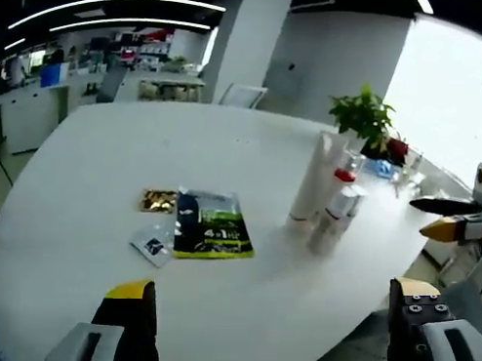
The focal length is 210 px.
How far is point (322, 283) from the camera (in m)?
0.285
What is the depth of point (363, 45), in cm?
192.7
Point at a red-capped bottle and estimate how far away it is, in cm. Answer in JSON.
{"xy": [337, 211], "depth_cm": 29.1}
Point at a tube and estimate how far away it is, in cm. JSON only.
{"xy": [312, 182], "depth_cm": 31.2}
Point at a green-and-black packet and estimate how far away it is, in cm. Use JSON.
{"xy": [212, 226], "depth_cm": 31.9}
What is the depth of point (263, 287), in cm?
25.6
